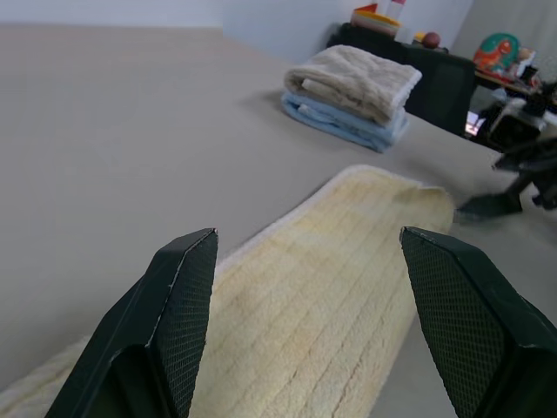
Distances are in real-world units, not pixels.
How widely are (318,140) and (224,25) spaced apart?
1.867ft

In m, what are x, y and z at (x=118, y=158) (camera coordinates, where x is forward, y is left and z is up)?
(0.289, 0.135, 0.044)

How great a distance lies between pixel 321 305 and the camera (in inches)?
8.08

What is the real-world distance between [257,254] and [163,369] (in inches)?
6.60

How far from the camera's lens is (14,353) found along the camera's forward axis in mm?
149

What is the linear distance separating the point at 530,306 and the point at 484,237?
31.4 cm

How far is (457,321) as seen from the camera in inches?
2.88

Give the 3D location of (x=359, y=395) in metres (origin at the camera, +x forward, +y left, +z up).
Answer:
(0.166, -0.039, -0.091)

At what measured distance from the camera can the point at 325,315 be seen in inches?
7.88

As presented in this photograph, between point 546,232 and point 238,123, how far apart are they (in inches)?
14.68

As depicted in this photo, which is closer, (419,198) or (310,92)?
(419,198)

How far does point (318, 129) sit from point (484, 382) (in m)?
0.428

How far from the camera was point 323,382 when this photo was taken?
0.166 meters

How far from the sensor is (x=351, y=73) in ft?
1.436

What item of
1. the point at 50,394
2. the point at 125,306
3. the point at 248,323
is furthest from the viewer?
the point at 248,323

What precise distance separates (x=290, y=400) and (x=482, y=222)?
0.987 ft

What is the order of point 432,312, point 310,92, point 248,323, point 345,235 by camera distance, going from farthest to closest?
point 310,92 → point 345,235 → point 248,323 → point 432,312

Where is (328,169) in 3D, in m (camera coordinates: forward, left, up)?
(0.376, -0.055, 0.045)

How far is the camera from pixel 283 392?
158 mm

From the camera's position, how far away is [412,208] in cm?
33.7

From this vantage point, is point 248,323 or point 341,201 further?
point 341,201

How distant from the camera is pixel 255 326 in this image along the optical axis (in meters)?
0.183

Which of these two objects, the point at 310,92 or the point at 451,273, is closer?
the point at 451,273
